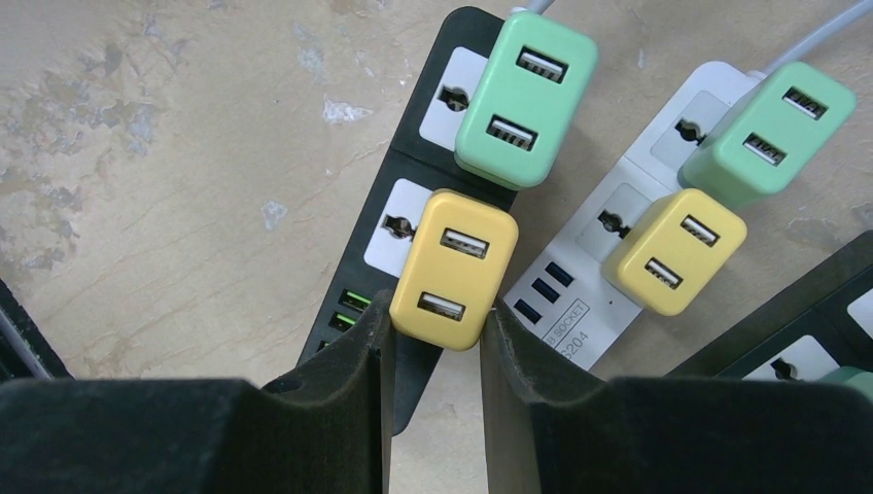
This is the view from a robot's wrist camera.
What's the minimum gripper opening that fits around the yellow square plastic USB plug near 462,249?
0.025 m
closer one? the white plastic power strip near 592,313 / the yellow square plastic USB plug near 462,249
The yellow square plastic USB plug
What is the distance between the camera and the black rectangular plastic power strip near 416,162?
0.157 m
